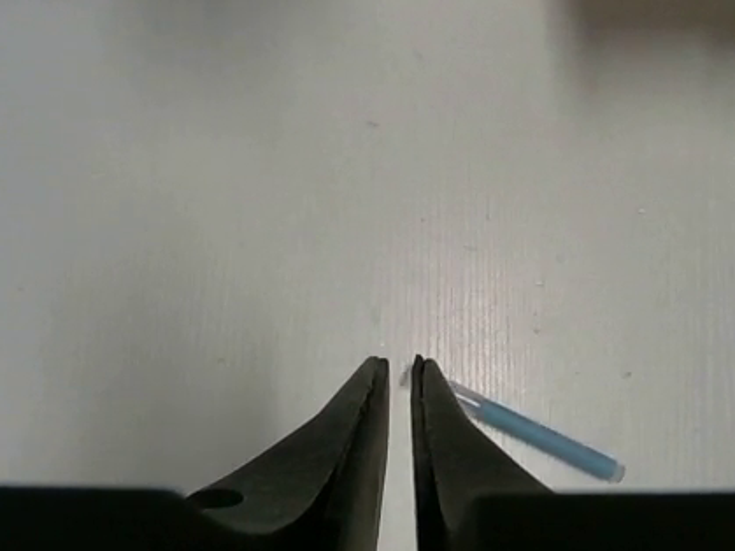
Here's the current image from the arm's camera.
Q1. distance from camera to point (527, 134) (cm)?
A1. 37.2 cm, roughly.

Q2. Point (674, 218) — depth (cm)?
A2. I'd say 36.6 cm.

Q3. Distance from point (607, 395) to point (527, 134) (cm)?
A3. The distance is about 14.7 cm.

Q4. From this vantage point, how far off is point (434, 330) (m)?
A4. About 0.349 m.

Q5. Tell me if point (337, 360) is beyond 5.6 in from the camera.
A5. Yes

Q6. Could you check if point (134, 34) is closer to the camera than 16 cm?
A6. No

